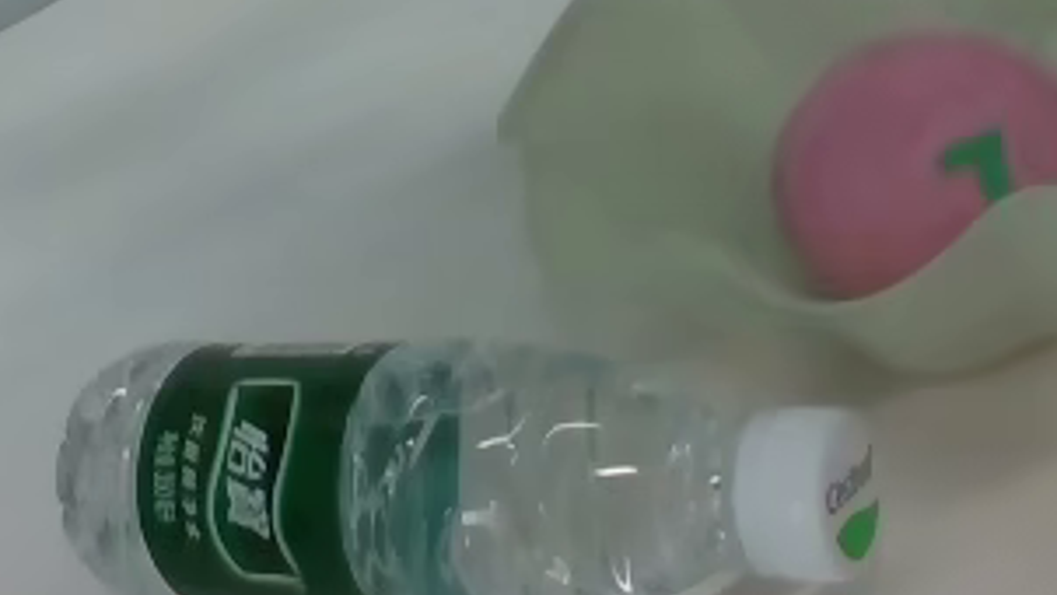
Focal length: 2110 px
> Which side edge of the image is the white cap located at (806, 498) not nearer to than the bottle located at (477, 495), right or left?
left
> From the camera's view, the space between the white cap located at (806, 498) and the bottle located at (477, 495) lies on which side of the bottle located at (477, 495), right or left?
right
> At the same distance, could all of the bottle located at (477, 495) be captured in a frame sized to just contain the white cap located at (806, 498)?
no
